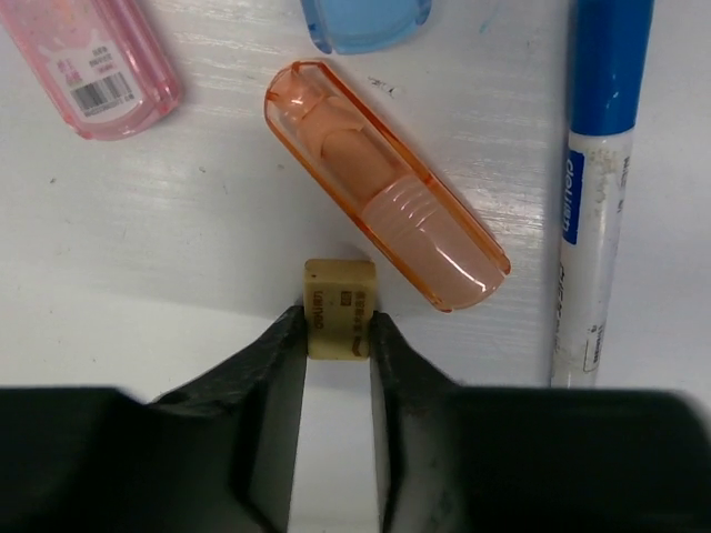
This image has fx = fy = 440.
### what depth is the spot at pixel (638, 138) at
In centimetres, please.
11.8 centimetres

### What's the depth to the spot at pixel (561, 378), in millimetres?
159 millimetres

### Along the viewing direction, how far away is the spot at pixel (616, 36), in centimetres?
9.4 centimetres

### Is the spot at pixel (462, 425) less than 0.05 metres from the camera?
yes

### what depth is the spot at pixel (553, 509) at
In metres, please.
0.029 metres

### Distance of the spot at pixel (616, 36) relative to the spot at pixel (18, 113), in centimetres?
14.4 centimetres

